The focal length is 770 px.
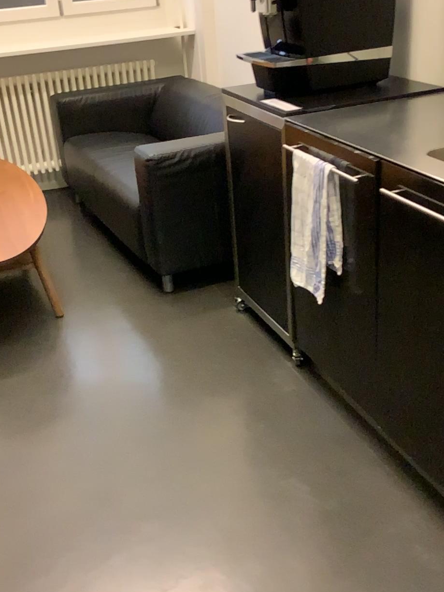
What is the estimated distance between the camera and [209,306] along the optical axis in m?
3.32

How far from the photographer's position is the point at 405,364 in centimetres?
203

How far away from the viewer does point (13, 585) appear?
1895 millimetres

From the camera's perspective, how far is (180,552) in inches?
77.1

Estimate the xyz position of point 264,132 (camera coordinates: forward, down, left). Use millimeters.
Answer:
(2609, -551, -141)

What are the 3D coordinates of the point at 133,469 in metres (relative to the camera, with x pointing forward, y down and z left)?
(2.29, 0.52, 0.26)

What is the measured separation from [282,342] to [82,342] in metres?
0.79

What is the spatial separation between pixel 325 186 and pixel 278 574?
105cm

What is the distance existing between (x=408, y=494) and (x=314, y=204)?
0.86 m

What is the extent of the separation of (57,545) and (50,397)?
2.52 feet

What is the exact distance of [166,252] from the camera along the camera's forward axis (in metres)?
3.33

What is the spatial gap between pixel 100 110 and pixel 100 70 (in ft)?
1.65

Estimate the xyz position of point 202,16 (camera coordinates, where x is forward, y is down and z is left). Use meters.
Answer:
(4.68, -1.68, 0.12)

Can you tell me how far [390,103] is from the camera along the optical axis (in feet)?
8.44

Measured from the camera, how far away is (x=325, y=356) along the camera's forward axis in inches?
98.3

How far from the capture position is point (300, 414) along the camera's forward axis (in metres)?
2.50

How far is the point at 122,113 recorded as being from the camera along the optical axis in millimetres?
4609

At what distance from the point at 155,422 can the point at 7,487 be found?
1.68ft
